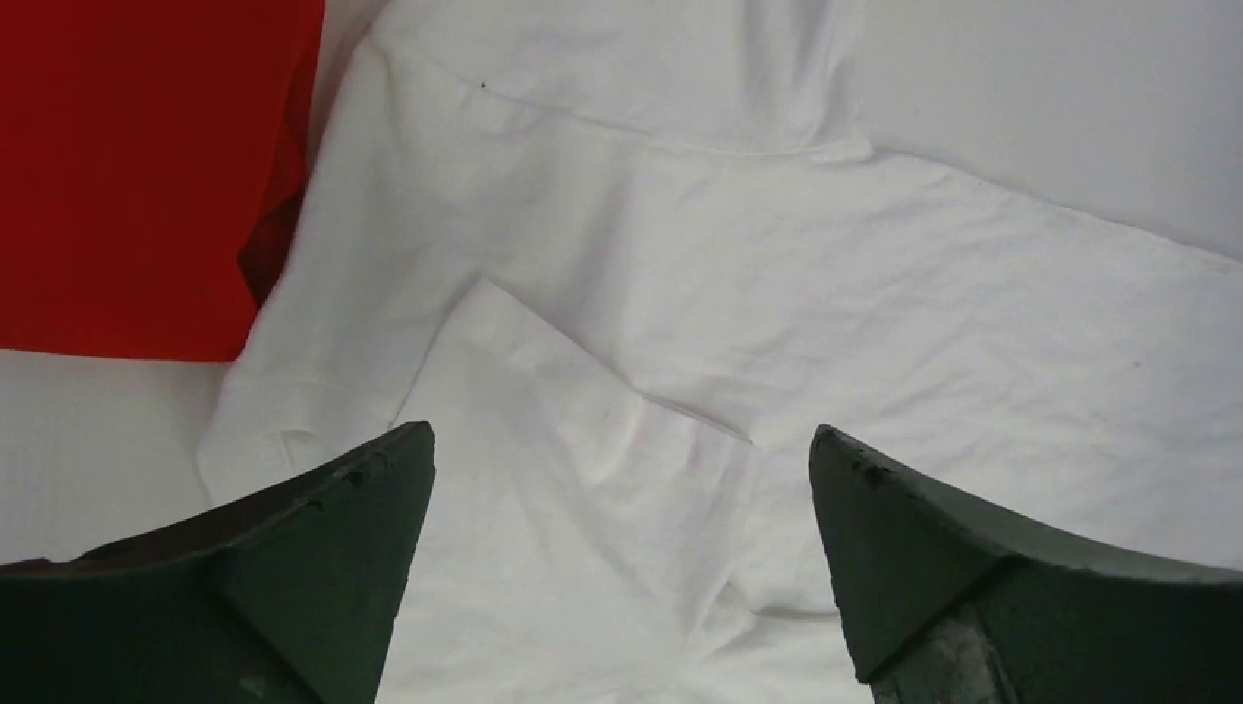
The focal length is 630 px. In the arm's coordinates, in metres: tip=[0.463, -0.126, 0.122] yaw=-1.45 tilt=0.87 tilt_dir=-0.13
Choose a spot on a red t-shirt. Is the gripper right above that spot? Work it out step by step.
Red t-shirt: at (134, 163)
Going straight down, the gripper lands at: (544, 395)
Offset right in the picture ≈ -0.130 m
Offset up in the picture ≈ 0.077 m
Picture right, in the arm's axes = (cos(yaw), sin(yaw)) = (cos(-1.45), sin(-1.45)) = (0.121, -0.993)
Picture up, in the arm's axes = (-sin(yaw), cos(yaw)) = (0.993, 0.121)
Move = offset right × picture right + offset up × picture up = -0.130 × (0.121, -0.993) + 0.077 × (0.993, 0.121) = (0.061, 0.138) m
Goal = tip + move = (0.463, -0.126) + (0.061, 0.138) = (0.524, 0.012) m
Distance to move = √(0.061² + 0.138²) = 0.151 m
Lined up (within 0.02 m)? 0.151 ≥ 0.02, so no
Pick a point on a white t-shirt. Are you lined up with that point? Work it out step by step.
White t-shirt: at (821, 264)
Going straight down, the gripper lands at: (544, 395)
Offset right in the picture ≈ 0.122 m
Offset up in the picture ≈ 0.055 m
Picture right, in the arm's axes = (cos(yaw), sin(yaw)) = (cos(-1.45), sin(-1.45)) = (0.121, -0.993)
Picture up, in the arm's axes = (-sin(yaw), cos(yaw)) = (0.993, 0.121)
Move = offset right × picture right + offset up × picture up = 0.122 × (0.121, -0.993) + 0.055 × (0.993, 0.121) = (0.069, -0.114) m
Goal = tip + move = (0.463, -0.126) + (0.069, -0.114) = (0.532, -0.240) m
Distance to move = √(0.069² + (-0.114)²) = 0.133 m
Lined up (within 0.02 m)? 0.133 ≥ 0.02, so no
